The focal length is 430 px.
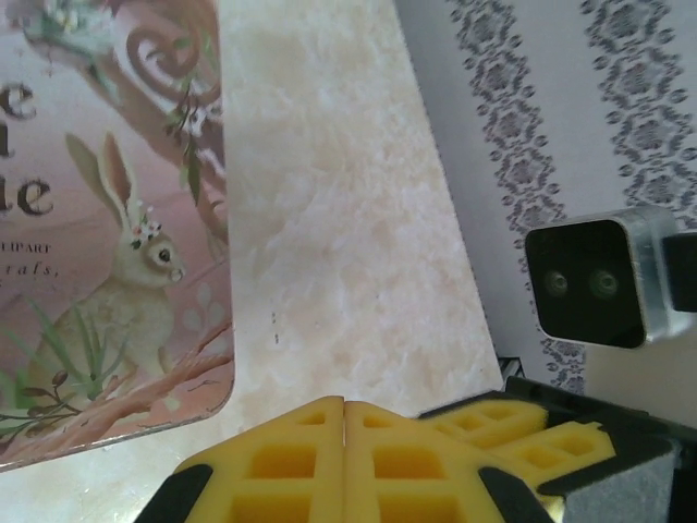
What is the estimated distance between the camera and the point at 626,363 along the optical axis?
0.141 metres

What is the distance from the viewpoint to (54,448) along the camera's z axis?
0.381 feet

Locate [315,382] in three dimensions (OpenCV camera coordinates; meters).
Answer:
(-0.019, 0.085, 0.309)

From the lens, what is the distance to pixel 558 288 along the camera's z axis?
15.0 centimetres

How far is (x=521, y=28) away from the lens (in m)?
0.490

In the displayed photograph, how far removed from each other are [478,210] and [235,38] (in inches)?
15.28

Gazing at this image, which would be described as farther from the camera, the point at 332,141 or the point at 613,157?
the point at 613,157

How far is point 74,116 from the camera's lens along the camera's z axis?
0.133 meters

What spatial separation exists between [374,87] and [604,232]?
1.153 feet

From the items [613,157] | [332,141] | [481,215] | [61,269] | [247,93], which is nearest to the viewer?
[61,269]

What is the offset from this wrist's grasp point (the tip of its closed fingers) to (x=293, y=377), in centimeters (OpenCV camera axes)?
(-3.4, 4.3, 20.0)

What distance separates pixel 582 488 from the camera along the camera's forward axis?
0.090 m

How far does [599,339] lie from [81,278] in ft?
0.540

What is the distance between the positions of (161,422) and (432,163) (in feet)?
1.435

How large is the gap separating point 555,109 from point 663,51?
10.6cm

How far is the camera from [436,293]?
461 millimetres

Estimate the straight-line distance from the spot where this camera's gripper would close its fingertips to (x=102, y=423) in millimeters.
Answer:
80

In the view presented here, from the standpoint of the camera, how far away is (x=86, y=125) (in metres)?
0.136

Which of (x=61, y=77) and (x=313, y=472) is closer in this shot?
(x=313, y=472)

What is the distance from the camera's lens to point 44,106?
127 millimetres

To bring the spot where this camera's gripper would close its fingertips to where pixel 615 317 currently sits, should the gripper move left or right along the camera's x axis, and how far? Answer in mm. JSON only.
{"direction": "right", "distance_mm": 85}

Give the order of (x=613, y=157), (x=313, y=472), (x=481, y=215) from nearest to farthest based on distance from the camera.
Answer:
(x=313, y=472) → (x=613, y=157) → (x=481, y=215)

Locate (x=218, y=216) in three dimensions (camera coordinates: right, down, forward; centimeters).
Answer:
(-4.8, -1.9, 16.8)

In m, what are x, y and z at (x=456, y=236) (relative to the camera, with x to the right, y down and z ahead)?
(0.140, -0.034, 0.521)

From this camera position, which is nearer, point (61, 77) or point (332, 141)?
point (61, 77)

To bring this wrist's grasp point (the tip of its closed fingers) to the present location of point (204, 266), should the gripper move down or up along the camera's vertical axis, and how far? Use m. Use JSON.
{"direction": "up", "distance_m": 0.034}

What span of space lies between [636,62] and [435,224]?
26.3cm
